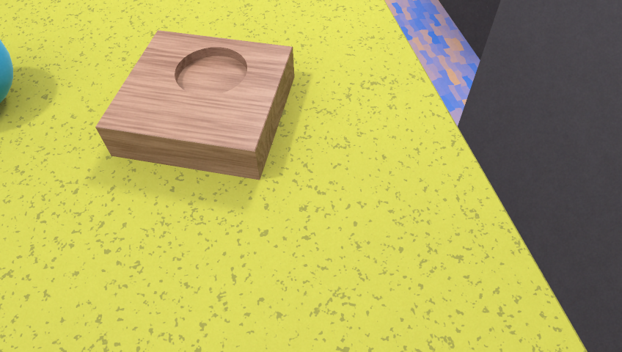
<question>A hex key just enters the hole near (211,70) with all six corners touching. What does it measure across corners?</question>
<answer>47 millimeters.</answer>
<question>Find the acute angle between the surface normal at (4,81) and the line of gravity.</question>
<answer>74°.</answer>
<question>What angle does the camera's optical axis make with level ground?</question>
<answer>53°.</answer>
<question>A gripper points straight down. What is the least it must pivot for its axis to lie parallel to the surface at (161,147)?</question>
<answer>0°.</answer>
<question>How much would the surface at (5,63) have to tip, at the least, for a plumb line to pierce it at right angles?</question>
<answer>89°.</answer>
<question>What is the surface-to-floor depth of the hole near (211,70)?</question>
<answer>7 millimeters.</answer>
